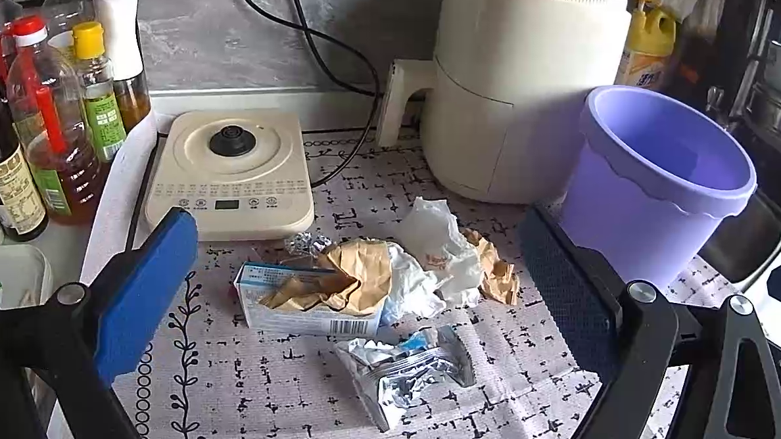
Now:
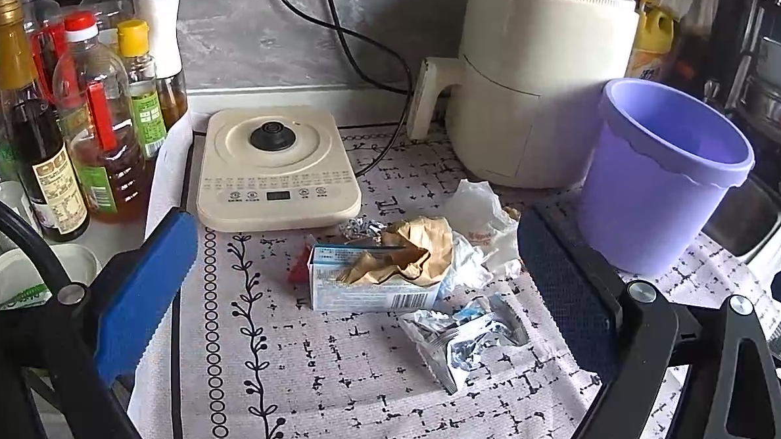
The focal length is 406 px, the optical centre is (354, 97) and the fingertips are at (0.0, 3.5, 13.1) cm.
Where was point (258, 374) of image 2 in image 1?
[185, 389]
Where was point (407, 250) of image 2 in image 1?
[339, 276]
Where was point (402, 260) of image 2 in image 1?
[330, 287]
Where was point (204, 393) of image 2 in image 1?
[131, 403]
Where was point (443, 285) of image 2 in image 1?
[386, 313]
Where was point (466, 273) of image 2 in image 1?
[414, 300]
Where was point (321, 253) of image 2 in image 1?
[250, 272]
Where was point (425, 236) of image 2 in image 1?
[358, 262]
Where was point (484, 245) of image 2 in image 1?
[438, 270]
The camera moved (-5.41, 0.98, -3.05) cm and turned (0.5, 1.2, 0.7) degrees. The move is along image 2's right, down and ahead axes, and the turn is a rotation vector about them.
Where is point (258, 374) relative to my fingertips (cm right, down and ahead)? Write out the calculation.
Same point in image 1: (185, 389)
Lens distortion: too large to triangulate
Estimated depth ≈ 24.7 cm
Right of the camera ≈ -7.3 cm
Down from the camera ≈ 21.0 cm
Offset = (right, down, depth) − fingertips = (-7.3, 21.0, 24.7) − (0.0, 3.5, 13.1) = (-7.3, 17.5, 11.6) cm
Between the fingers? no
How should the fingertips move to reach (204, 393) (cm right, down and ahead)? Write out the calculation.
Same point in image 1: (131, 403)
Lens distortion: too large to triangulate
Estimated depth ≈ 22.4 cm
Right of the camera ≈ -11.0 cm
Down from the camera ≈ 21.9 cm
Offset = (right, down, depth) − fingertips = (-11.0, 21.9, 22.4) − (0.0, 3.5, 13.1) = (-11.0, 18.4, 9.3) cm
Between the fingers? no
